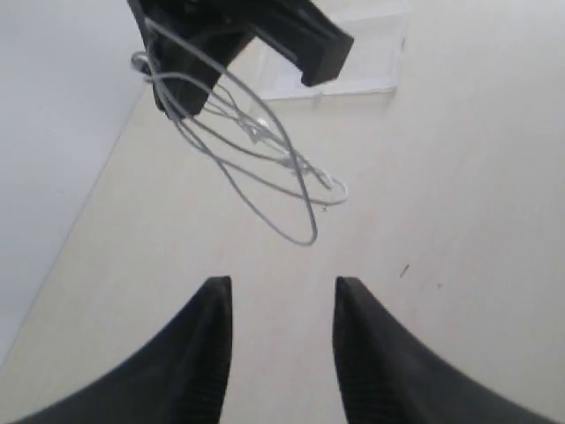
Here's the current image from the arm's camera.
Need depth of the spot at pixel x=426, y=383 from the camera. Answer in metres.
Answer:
0.069 m.
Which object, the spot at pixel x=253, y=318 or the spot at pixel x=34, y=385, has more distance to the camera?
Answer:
The spot at pixel x=34, y=385.
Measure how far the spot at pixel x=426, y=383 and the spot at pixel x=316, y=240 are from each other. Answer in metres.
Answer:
0.393 m.
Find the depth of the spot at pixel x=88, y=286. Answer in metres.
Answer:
0.592 m.
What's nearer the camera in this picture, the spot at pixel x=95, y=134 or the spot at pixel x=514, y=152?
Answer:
The spot at pixel x=514, y=152.
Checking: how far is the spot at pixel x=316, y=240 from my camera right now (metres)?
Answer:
0.461 m.
